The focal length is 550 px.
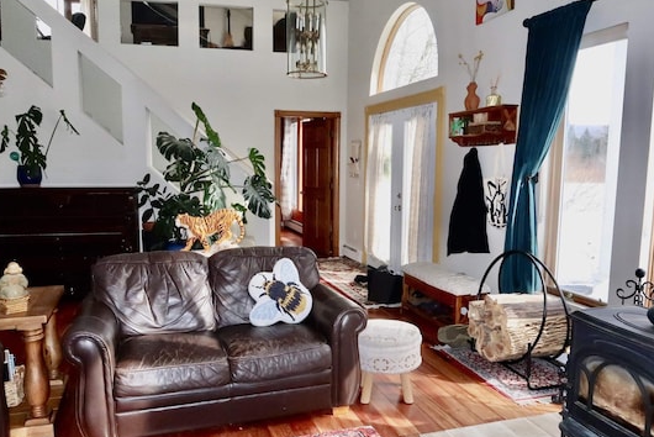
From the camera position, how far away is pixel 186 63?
23.6ft

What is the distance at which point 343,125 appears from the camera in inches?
308

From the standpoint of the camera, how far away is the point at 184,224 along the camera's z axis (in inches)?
165

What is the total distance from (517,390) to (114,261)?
257 cm

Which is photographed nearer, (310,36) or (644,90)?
(644,90)

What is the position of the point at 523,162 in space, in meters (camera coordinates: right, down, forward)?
(1.39, -0.40, 3.92)

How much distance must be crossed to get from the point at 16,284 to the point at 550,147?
3.48m

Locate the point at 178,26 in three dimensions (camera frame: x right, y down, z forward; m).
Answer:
(-1.92, -2.48, 7.13)

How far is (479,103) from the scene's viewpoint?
4.63m

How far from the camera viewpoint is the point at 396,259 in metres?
6.30

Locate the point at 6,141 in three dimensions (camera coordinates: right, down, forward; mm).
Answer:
(-3293, -792, 5623)

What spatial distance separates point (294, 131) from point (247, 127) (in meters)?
4.17

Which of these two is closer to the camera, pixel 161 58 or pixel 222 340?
pixel 222 340

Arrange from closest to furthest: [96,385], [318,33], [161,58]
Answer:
[96,385] → [318,33] → [161,58]

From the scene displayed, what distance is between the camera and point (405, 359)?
10.5 ft

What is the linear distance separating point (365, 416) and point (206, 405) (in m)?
0.90

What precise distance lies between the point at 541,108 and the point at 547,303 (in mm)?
1306

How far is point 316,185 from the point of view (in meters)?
8.46

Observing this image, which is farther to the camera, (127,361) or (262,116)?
(262,116)

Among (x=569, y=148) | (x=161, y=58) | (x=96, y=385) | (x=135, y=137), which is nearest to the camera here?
(x=96, y=385)

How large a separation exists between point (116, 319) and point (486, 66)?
3.43 meters

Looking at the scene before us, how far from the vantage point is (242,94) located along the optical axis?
741 centimetres

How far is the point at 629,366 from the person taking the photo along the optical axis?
2215 mm
